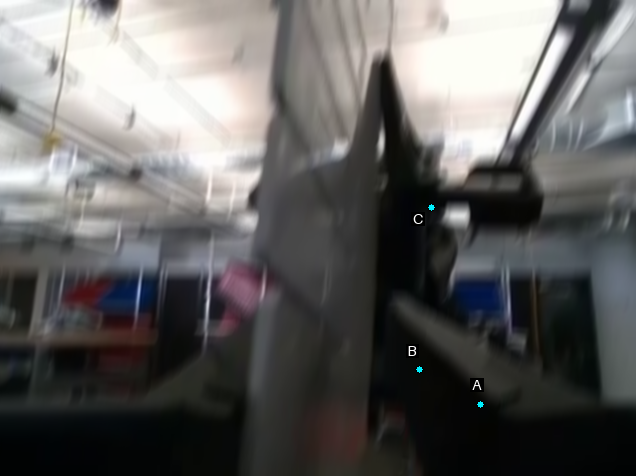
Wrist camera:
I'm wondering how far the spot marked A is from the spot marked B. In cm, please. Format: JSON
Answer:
{"result_cm": 2.2}
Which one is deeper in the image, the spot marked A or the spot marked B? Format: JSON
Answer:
{"result": "spot marked B"}
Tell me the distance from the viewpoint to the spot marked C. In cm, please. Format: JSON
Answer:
{"result_cm": 27.2}
